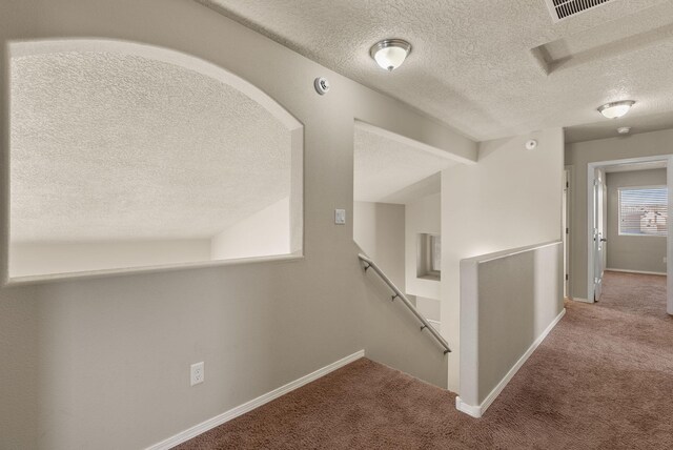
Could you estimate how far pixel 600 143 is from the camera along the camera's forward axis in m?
4.72

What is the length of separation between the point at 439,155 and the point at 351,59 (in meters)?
2.15

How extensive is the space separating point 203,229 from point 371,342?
321 centimetres

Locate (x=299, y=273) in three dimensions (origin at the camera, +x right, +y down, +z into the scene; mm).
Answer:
(-253, 332, 2307)

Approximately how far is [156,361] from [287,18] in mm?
2000

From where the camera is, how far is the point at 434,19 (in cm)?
198

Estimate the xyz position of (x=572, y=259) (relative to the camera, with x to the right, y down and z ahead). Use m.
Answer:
(3.38, 0.49, 4.87)

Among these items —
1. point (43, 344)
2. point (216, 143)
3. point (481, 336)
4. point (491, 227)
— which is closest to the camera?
point (43, 344)

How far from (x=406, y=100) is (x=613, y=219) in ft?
24.0

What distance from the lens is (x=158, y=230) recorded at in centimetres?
437

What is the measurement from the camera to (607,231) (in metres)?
7.79

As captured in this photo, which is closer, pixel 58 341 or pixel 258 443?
pixel 58 341

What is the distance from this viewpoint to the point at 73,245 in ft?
13.3

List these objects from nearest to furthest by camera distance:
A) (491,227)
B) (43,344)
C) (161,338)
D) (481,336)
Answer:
1. (43,344)
2. (161,338)
3. (481,336)
4. (491,227)

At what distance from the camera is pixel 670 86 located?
295cm

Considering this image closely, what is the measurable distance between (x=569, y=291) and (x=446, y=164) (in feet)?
8.49

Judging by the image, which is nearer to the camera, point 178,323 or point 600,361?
point 178,323

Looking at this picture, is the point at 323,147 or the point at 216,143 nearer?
the point at 323,147

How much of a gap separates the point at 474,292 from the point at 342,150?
1.38m

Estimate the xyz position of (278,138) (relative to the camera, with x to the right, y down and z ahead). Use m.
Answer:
(-0.54, -0.80, 3.14)

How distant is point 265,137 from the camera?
3.08m

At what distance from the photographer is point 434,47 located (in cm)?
230

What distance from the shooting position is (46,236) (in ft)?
12.1
